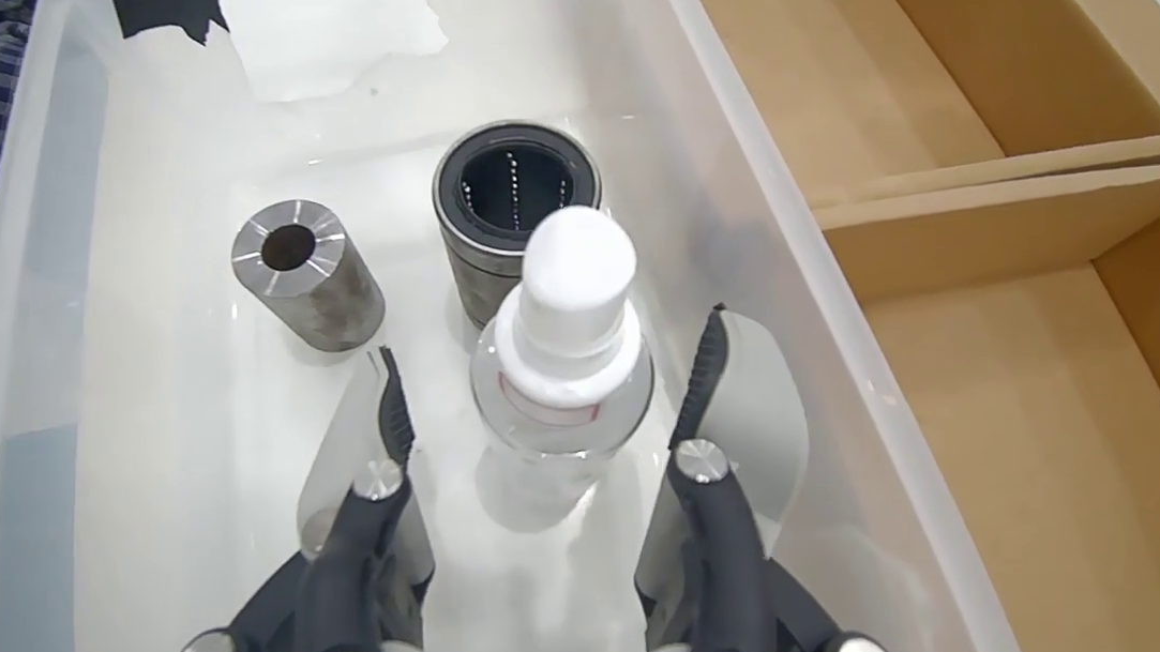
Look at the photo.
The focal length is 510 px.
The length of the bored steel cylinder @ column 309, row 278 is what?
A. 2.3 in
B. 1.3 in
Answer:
A
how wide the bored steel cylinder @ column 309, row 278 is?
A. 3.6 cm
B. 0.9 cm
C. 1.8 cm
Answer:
A
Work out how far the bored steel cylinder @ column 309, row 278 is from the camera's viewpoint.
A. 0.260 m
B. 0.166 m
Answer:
B
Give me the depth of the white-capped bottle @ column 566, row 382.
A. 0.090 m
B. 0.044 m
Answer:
A
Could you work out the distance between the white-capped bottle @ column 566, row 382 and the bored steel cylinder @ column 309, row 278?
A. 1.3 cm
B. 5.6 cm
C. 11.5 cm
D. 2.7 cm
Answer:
C
